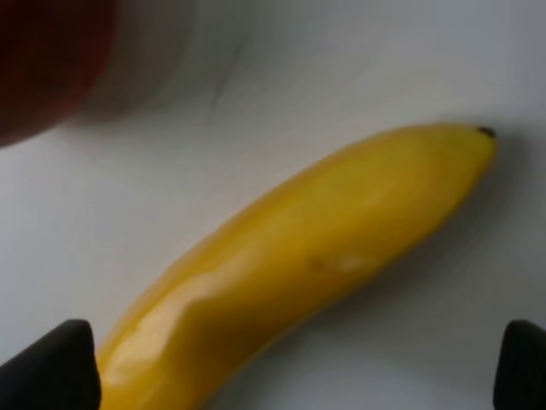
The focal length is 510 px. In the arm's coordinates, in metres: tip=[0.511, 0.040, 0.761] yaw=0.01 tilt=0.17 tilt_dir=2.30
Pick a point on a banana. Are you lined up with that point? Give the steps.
Banana: at (321, 234)
Spot straight below the gripper: (296, 308)
Gap right in the image ≈ 0.006 m
Gap up in the image ≈ 0.021 m
Image right, in the arm's axes = (cos(yaw), sin(yaw)) = (cos(0.01), sin(0.01)) = (1.000, 0.010)
Image up, in the arm's axes = (-sin(yaw), cos(yaw)) = (-0.010, 1.000)
Move = gap right · image right + gap up · image up = 0.006 · (1.000, 0.010) + 0.021 · (-0.010, 1.000) = (0.006, 0.021) m
New position = tip + move = (0.511, 0.040) + (0.006, 0.021) = (0.517, 0.061) m
Distance to move = √(0.006² + 0.021²) = 0.022 m
Lined up (within 0.02 m)? 0.022 ≥ 0.02, so no
